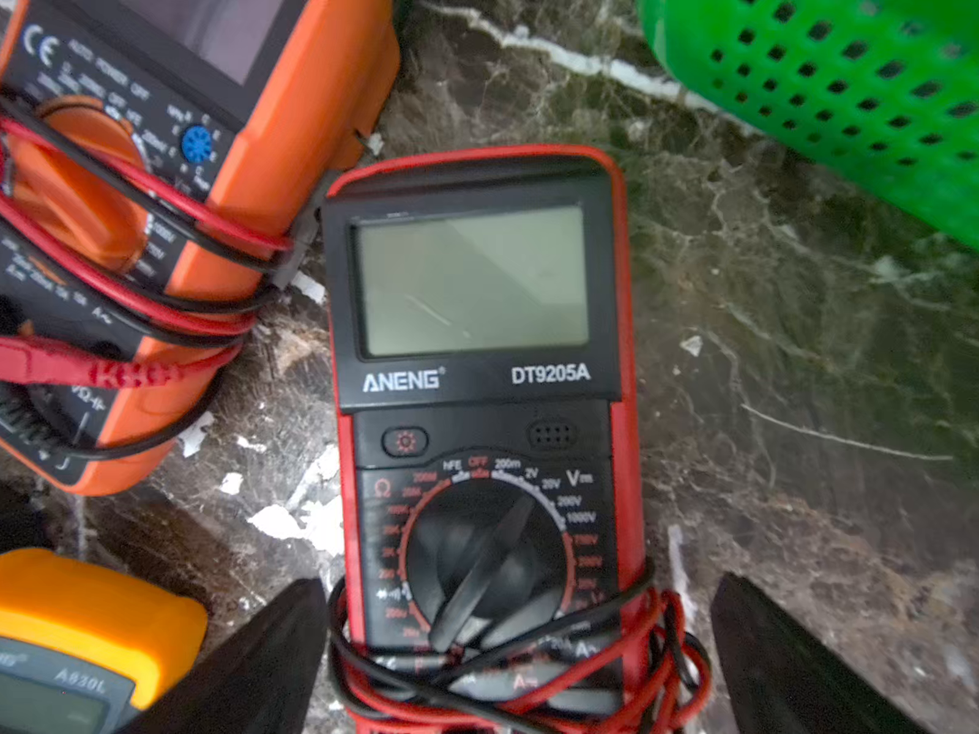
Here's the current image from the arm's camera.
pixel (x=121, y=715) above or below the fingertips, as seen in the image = below
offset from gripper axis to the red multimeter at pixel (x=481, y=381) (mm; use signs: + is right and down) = [-11, -35]
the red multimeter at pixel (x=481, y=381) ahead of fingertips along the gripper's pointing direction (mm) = 36
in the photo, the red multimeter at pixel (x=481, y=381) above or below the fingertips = above
